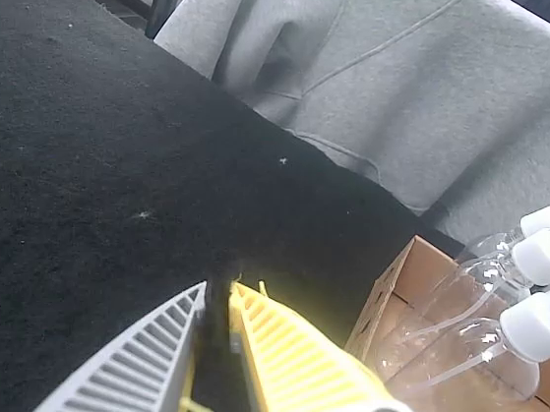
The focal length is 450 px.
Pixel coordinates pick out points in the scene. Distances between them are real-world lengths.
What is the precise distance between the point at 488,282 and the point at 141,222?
0.674ft

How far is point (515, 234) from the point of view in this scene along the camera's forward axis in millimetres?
255

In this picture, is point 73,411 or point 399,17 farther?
point 399,17

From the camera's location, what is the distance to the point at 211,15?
611 millimetres

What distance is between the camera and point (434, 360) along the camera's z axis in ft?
0.715

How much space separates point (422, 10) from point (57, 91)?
0.428 m

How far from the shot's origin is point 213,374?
0.227 m

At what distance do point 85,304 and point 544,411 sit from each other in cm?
30.9

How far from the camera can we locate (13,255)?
8.97 inches

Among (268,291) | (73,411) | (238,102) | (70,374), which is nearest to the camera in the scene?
(73,411)

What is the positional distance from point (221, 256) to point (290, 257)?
54mm

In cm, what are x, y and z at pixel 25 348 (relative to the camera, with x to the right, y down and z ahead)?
(-11.3, 6.4, 19.7)

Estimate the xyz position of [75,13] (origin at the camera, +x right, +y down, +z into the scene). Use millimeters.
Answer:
(-201, -194, 447)

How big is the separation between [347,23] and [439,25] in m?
0.113

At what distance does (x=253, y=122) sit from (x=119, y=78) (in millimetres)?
129

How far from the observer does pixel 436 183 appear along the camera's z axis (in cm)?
64.5

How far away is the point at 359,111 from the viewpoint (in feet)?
2.056

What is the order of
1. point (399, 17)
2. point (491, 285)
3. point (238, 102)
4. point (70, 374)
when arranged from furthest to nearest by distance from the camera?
point (399, 17) → point (238, 102) → point (491, 285) → point (70, 374)

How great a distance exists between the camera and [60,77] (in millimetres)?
358

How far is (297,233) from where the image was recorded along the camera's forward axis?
341 mm

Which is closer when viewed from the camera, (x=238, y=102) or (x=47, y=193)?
(x=47, y=193)

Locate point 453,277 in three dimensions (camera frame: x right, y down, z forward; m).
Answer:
(0.105, 0.043, 0.270)

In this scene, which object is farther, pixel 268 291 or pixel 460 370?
pixel 268 291
